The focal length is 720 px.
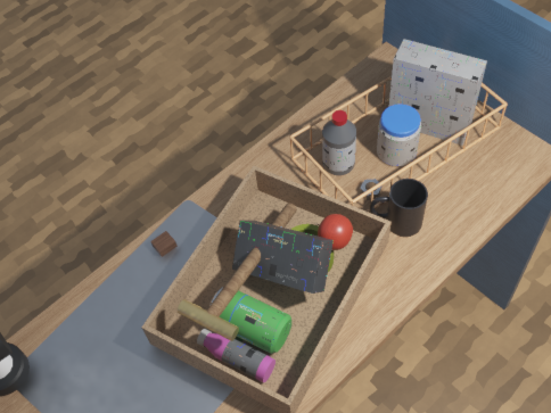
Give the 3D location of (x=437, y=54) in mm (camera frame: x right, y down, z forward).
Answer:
(317, -298, 1428)

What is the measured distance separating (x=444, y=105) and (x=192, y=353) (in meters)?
0.705

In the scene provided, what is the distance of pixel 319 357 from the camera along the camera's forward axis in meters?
1.248

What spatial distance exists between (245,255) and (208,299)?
11.3cm

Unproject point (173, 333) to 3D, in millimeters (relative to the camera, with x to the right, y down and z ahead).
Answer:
(-191, 239, 1342)

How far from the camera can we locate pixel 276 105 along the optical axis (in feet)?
8.515

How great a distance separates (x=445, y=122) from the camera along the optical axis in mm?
1509

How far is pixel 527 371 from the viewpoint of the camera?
1.996 meters

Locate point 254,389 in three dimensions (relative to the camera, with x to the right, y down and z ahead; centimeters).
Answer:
(-3.6, 31.0, 121.4)

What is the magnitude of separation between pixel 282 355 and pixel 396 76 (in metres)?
0.602

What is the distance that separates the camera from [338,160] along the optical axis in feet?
4.856

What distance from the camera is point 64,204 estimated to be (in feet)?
7.926

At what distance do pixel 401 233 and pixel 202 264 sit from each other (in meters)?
0.394

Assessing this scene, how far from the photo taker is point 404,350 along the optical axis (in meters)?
2.051

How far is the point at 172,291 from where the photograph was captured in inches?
51.79

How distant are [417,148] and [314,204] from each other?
0.833 feet

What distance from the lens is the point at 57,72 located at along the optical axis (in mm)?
2764
